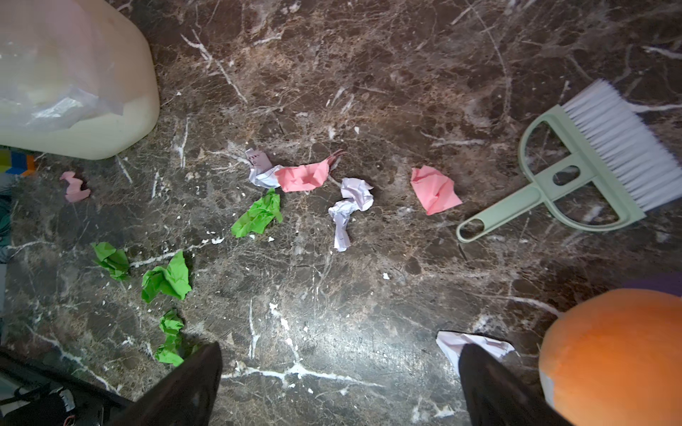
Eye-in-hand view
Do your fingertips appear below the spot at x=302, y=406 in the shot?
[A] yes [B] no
B
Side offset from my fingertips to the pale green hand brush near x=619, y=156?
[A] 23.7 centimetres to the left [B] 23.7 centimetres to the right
B
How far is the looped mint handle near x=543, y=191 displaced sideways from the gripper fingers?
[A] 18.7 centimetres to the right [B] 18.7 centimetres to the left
A
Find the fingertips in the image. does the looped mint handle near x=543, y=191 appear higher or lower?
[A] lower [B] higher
B
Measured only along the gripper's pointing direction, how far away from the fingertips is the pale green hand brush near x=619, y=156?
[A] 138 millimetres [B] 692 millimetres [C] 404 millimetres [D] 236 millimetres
A
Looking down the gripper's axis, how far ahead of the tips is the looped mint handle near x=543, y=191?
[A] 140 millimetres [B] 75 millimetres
A
